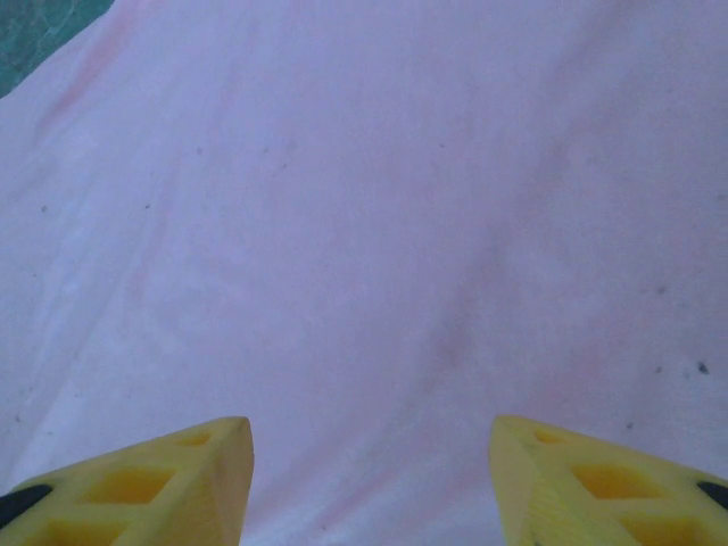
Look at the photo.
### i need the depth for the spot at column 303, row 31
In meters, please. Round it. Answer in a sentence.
Along the camera's viewing axis, the spot at column 303, row 31 is 0.20 meters out.

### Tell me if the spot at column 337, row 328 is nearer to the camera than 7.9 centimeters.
No.

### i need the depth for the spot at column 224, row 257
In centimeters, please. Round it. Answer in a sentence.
In this image, the depth of the spot at column 224, row 257 is roughly 22 centimeters.

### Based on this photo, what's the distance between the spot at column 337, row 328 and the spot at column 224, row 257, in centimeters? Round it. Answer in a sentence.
The distance of the spot at column 337, row 328 from the spot at column 224, row 257 is about 7 centimeters.

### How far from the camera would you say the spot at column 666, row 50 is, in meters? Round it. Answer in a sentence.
Looking through the camera, the spot at column 666, row 50 is about 0.14 meters away.

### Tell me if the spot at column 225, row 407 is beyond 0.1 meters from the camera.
Yes.

